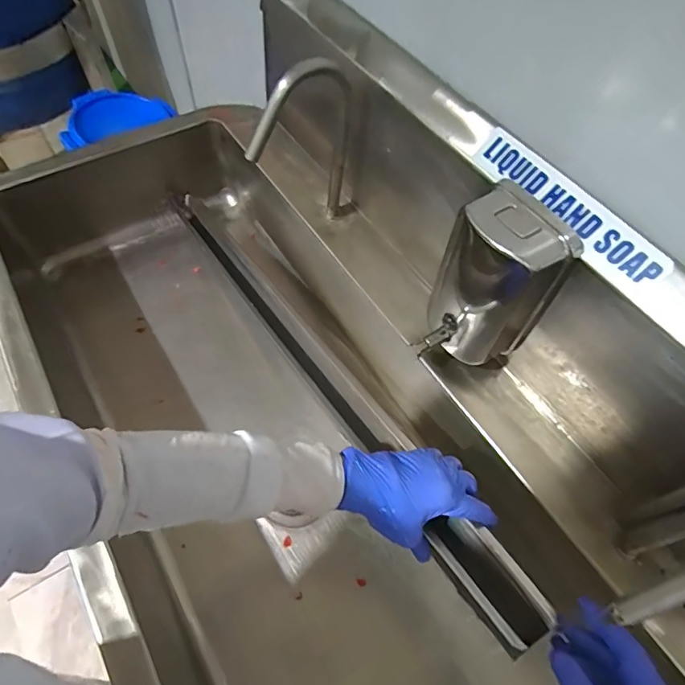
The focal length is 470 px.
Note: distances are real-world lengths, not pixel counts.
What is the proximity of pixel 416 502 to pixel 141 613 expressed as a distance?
40.3 cm

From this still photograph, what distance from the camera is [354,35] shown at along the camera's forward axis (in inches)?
24.52

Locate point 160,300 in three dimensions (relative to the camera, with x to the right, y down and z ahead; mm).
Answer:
(-347, -81, 896)

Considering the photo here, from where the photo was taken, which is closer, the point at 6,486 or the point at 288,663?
the point at 6,486

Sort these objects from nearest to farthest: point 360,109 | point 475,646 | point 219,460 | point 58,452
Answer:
point 58,452, point 219,460, point 360,109, point 475,646

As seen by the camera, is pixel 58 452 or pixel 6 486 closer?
pixel 6 486

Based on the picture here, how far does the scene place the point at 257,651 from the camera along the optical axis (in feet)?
3.051

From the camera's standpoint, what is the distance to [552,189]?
1.566 ft

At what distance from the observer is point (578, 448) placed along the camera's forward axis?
56.8 cm

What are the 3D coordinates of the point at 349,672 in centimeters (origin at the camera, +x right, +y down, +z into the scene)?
(1.3, 63.2, 90.0)

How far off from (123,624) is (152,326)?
52.8cm

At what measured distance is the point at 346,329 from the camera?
94.8cm

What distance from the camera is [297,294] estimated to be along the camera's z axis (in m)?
1.046

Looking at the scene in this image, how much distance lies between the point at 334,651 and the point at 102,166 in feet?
3.352

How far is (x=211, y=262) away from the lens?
3.134 ft

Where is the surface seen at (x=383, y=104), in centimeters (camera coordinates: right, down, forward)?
(5.6, -32.0, 63.3)

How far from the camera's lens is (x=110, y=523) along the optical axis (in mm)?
348

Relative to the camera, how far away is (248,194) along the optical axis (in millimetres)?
1039

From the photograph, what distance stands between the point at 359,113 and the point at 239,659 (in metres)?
1.000

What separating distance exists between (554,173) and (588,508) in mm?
385

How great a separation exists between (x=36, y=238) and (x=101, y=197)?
0.144 metres

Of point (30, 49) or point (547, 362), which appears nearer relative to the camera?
point (547, 362)

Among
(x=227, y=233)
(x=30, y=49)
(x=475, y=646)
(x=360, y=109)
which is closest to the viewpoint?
(x=360, y=109)
